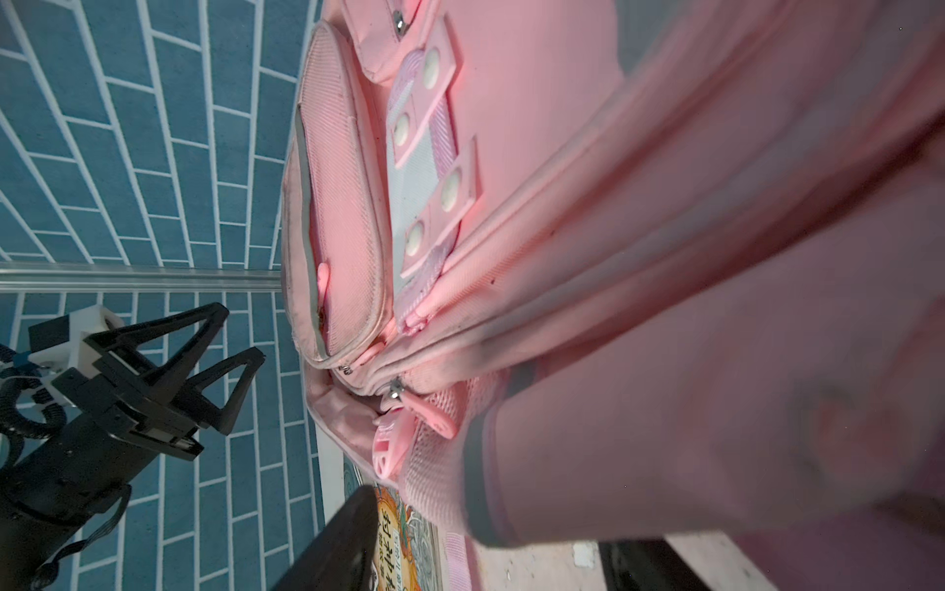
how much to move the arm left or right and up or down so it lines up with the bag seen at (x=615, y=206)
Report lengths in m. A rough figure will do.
Shift it 0.03 m to the right and 0.07 m up.
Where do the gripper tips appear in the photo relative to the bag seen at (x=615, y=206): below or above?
The gripper tips appear below the bag seen at (x=615, y=206) in the photo.
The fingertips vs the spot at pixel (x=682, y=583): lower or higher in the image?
The fingertips are higher in the image.
